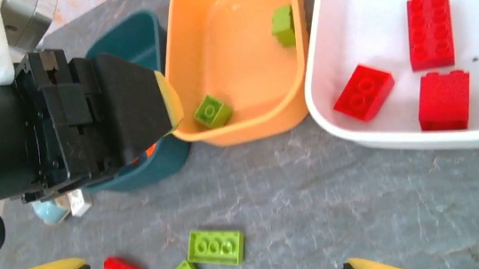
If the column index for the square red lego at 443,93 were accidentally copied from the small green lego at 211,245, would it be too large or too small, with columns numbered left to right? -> too small
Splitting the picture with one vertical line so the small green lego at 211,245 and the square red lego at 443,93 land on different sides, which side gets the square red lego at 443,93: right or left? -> right
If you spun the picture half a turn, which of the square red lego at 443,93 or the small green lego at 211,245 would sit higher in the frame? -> the small green lego
